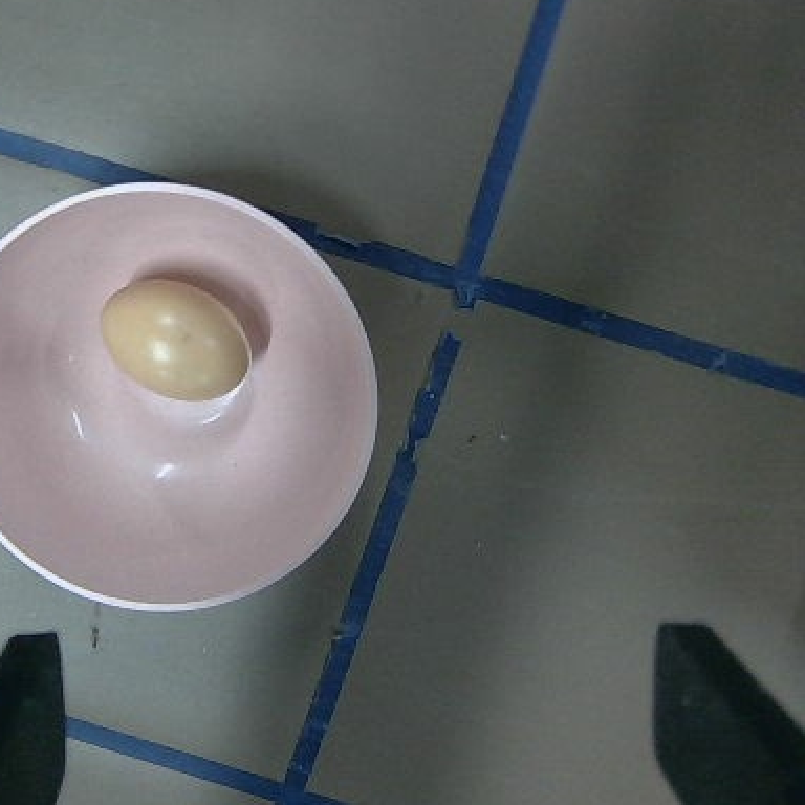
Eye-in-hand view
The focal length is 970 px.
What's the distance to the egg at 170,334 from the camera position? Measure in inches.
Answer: 13.3 in from the camera.
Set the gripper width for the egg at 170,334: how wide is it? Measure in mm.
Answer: Just about 55 mm.
